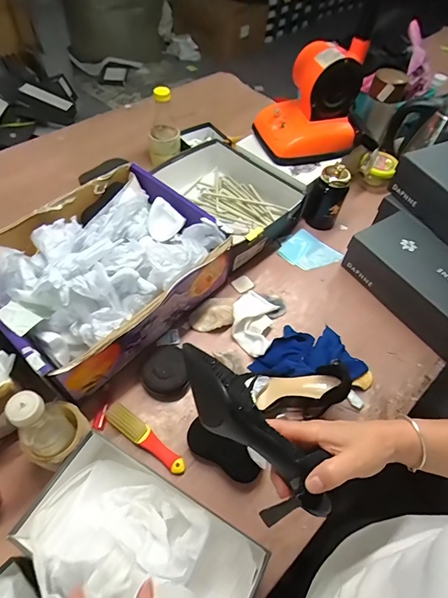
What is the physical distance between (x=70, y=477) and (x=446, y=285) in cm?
75.1

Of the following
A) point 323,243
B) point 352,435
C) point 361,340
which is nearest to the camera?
point 352,435

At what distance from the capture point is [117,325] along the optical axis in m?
0.571

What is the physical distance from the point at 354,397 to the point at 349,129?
2.122 feet

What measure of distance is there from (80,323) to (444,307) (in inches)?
26.19

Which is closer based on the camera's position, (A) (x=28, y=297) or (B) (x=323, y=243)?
(A) (x=28, y=297)

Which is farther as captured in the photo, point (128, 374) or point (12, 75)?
point (12, 75)

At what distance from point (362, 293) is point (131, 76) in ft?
8.076

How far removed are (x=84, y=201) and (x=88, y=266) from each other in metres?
0.187

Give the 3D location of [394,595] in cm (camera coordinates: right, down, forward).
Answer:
(13.0, 22.6, 27.7)

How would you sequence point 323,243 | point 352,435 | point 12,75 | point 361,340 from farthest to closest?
point 12,75
point 323,243
point 361,340
point 352,435

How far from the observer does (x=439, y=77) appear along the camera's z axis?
1074 mm

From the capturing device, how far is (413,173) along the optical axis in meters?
0.801

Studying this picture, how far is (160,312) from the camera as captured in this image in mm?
632

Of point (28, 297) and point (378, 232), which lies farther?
point (378, 232)

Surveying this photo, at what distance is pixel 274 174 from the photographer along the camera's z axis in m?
0.866

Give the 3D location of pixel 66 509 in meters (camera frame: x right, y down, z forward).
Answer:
(-0.216, 0.288, 0.496)

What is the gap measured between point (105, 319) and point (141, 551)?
0.320 m

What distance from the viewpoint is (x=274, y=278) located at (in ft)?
2.658

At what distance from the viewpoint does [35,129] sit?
81.71 inches

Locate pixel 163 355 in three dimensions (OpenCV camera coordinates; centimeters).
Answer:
(-11.3, 10.4, 67.5)

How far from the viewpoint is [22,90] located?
1.988 m

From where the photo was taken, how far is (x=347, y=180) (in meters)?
0.819
